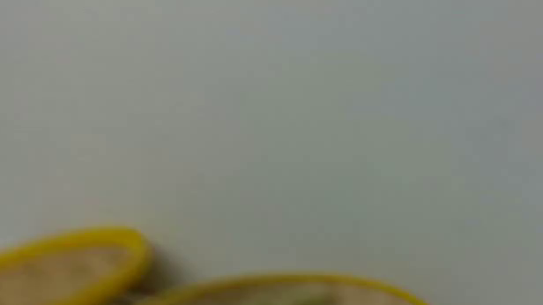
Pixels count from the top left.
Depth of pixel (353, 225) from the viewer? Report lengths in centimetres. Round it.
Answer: about 71 centimetres
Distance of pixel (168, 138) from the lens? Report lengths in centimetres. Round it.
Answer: about 78 centimetres
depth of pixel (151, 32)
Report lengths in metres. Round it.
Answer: about 0.76 metres
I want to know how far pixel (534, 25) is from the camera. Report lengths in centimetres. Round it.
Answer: about 58 centimetres
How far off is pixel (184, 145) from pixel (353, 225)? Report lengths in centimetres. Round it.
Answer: about 18 centimetres
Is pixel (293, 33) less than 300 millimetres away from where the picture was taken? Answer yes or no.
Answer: no
